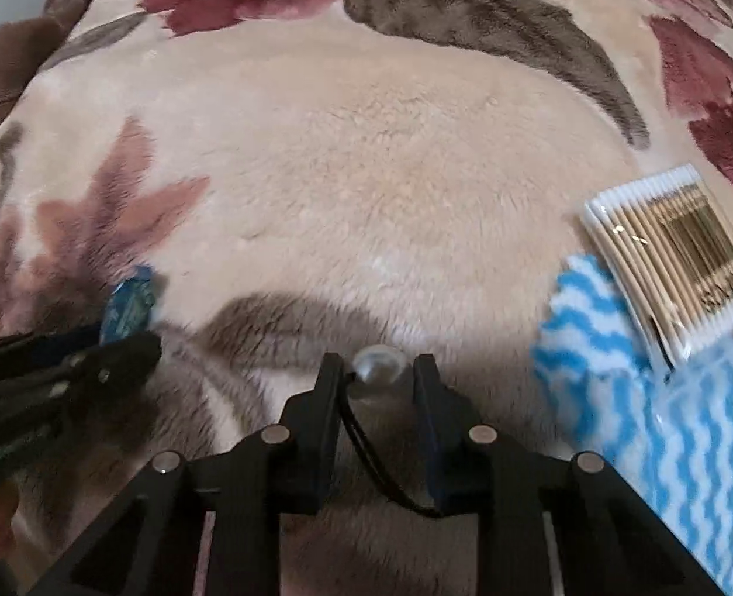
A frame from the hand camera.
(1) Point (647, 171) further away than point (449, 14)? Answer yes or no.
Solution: No.
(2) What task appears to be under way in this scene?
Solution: Picking up or placing small items
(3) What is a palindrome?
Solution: A palindrome is a word or phrase that reads the same forwards and backwards.
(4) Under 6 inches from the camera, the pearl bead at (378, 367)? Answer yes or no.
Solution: Yes.
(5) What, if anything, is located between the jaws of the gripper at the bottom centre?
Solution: A shiny, pale round object
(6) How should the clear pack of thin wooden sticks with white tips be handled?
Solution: Gently, without crushing or bending it
